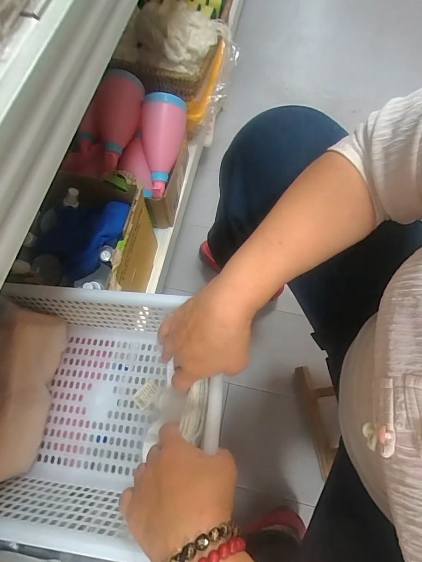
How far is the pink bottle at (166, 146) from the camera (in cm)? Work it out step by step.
Edge pixels: (160, 92), (160, 198)
Actual span ≈ 20.1 cm
Apparent span = 198 − 92 = 106 px
Focal length ≈ 310 px
Depth = focal length × actual span / apparent span = 310 × 20.1 / 106 = 58.8 cm
